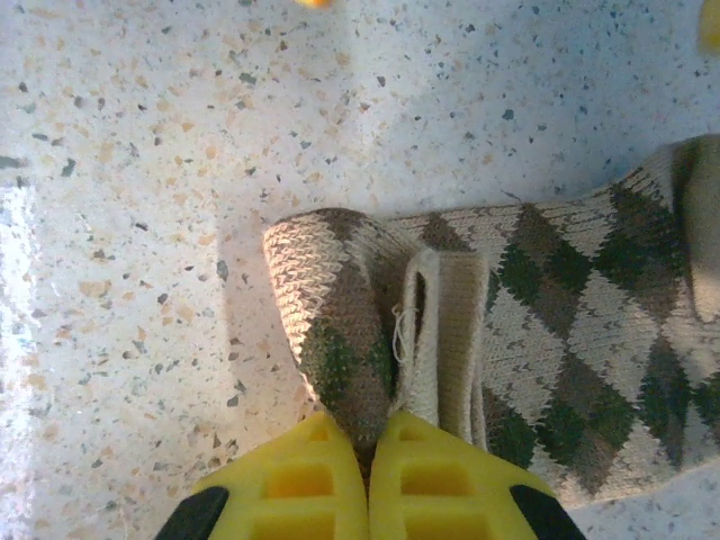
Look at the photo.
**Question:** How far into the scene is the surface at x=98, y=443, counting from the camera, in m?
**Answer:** ~0.089m

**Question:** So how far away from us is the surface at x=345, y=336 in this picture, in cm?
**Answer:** ~8.2cm

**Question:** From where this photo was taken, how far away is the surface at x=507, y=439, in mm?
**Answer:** ~105mm

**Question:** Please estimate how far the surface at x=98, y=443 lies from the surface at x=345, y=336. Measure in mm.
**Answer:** ~56mm

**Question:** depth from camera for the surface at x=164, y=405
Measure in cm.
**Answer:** ~9.3cm

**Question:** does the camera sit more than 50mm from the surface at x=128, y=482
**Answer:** Yes

